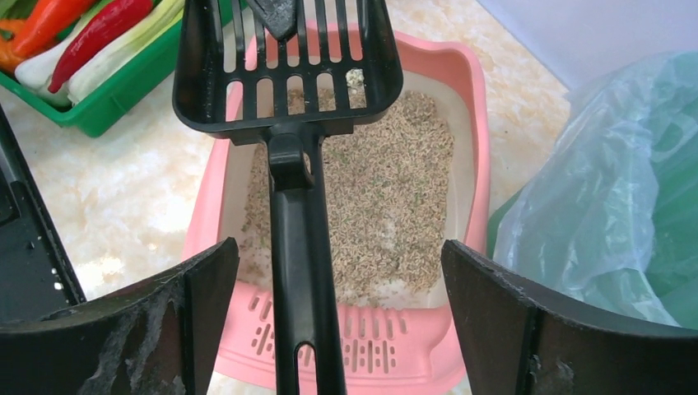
To be at the litter box @ (403,358), must the black slotted scoop @ (316,316) go farther from the camera or closer to it?
Farther
Does the hand show up to the left of the green tray @ (98,111) in the frame?
No
If the black slotted scoop @ (316,316) had to go to where the green tray @ (98,111) is, what would the move be in the camera's left/right, up/down and forward/back directions?
28.7 cm to the left / 14.4 cm up / 29.9 cm forward
Which vertical direction in the frame gets the litter box @ (403,358) over to the green tray @ (98,111)?
Up
